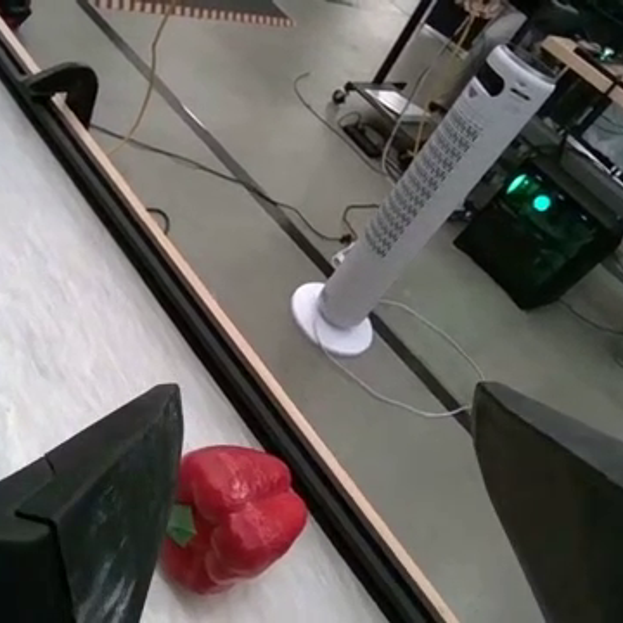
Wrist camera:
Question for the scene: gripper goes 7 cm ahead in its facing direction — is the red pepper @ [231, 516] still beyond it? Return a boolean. true
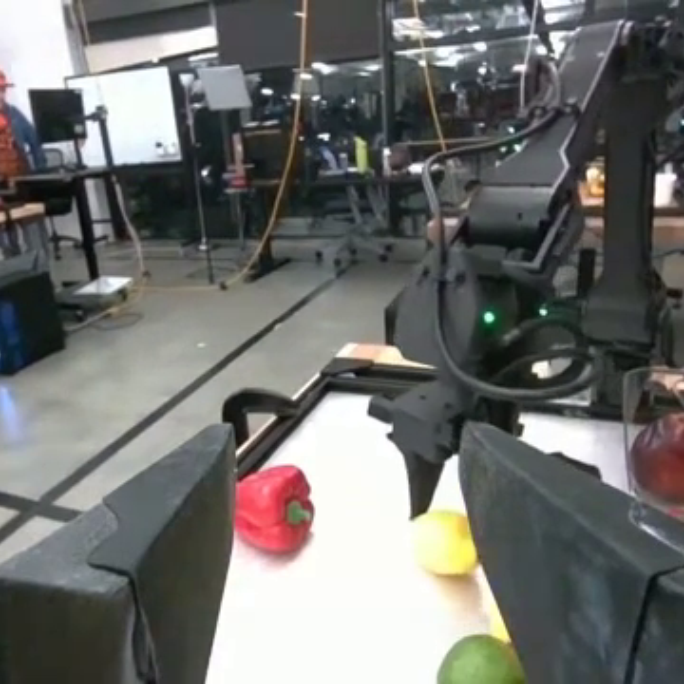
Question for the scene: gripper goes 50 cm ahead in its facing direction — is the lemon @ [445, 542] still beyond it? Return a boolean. false
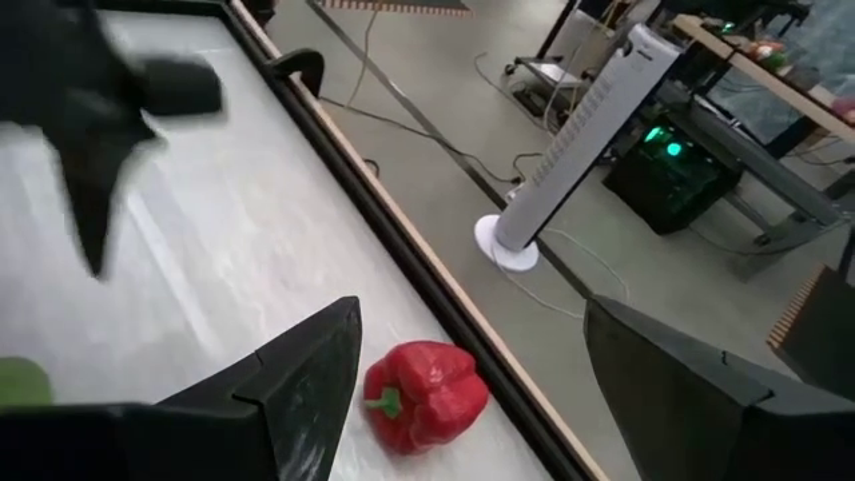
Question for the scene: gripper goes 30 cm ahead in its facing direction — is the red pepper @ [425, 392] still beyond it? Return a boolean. false
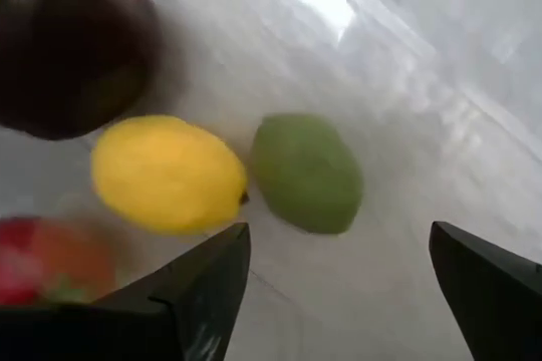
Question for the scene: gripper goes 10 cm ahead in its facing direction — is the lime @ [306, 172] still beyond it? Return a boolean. false
